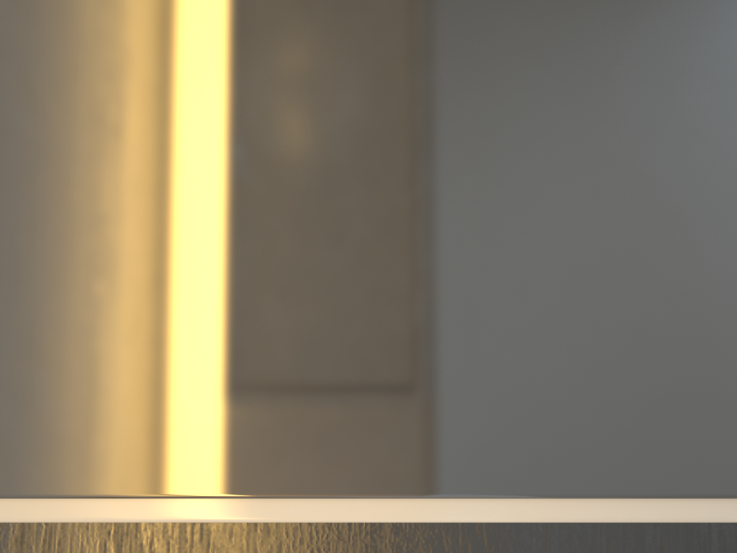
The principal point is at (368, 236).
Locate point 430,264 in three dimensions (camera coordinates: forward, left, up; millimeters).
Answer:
(246, -24, -11)

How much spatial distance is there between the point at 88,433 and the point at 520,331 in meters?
0.17

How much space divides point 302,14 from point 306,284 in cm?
11

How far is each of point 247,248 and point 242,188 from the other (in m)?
0.02

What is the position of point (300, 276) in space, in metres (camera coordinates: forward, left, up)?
(0.25, 0.03, -0.02)

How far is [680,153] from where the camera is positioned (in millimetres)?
249

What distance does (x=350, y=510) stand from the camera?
0.24 m

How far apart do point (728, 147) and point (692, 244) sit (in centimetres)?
4

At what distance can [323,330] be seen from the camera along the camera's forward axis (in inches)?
9.6

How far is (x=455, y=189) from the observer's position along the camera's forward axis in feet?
0.81

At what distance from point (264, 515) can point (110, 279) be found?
0.11 meters

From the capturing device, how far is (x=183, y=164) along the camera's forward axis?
248mm

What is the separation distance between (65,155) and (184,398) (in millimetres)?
105

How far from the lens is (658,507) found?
24 centimetres

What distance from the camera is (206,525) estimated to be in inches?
9.6

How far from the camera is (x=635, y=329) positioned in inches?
9.6

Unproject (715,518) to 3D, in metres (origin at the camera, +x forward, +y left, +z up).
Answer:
(0.24, -0.13, -0.11)

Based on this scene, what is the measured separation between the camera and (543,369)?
243 mm
